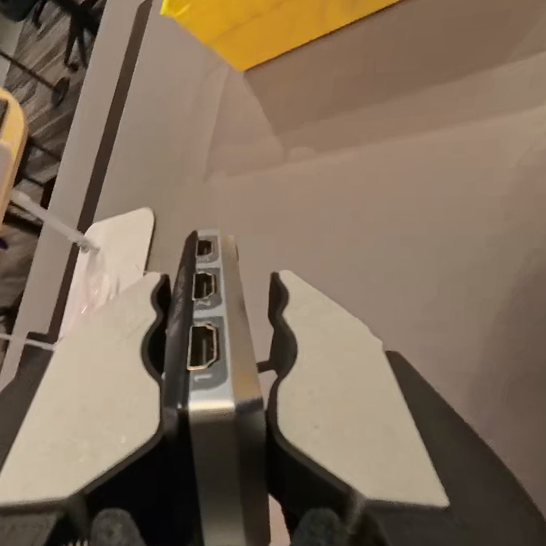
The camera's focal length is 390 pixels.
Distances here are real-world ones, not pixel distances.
I'd like to know the distance between the spot at pixel (421, 316) and the spot at pixel (221, 488). A rough figure will do. Approx. 9 inches
From the camera, how far is the spot at pixel (514, 232)? A rough figure will do. Approx. 10 inches
Give the depth of the spot at pixel (163, 251) relative to the camera. A rough figure will do. Approx. 17 inches
What is the distance between the spot at pixel (321, 67) and the spot at pixel (163, 251), measured point to point? A rough figure will do. Approx. 9 inches
I want to know how far the spot at pixel (321, 67) is from the camera. A rough figure will do. Approx. 15 inches
Compared with the spot at pixel (173, 118), is the spot at pixel (221, 488) farther from the camera? Answer yes or no. No
